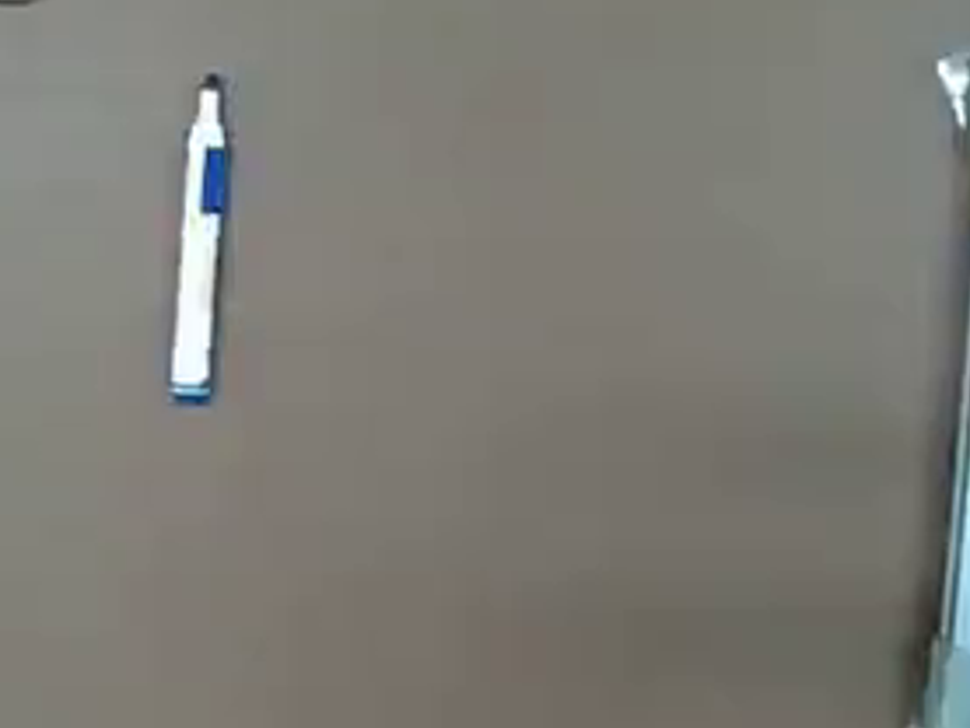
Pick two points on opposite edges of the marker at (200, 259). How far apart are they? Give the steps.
Actual span ≈ 13.5 cm
Opposite edges: (189, 404), (214, 79)
Span in the image = √((214 - 189)² + (404 - 79)²) = 326 px
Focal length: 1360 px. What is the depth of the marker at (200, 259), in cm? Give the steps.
Depth = focal length · actual span / span in the image = 1360 · 13.5 / 326 = 56.3 cm
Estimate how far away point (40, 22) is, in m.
0.563
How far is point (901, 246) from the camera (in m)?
0.568
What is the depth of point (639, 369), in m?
0.576
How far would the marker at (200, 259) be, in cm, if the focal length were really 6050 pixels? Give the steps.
Depth = focal length · actual span / span in the image = 6050 · 13.5 / 326 = 250.5 cm
